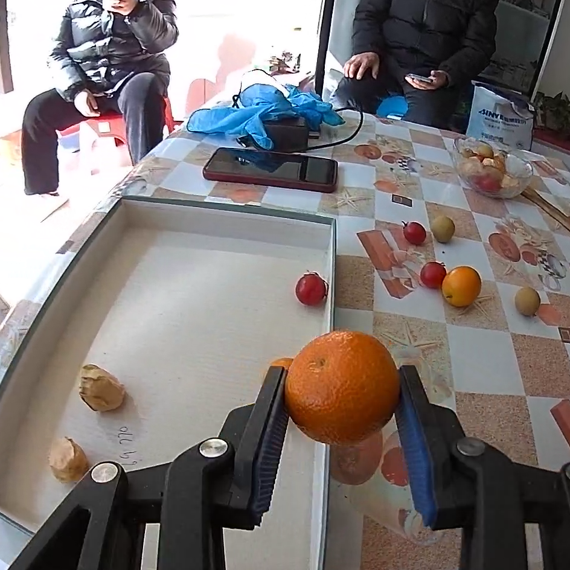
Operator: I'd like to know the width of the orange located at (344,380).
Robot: 34 millimeters.
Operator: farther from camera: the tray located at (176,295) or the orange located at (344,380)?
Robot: The tray.
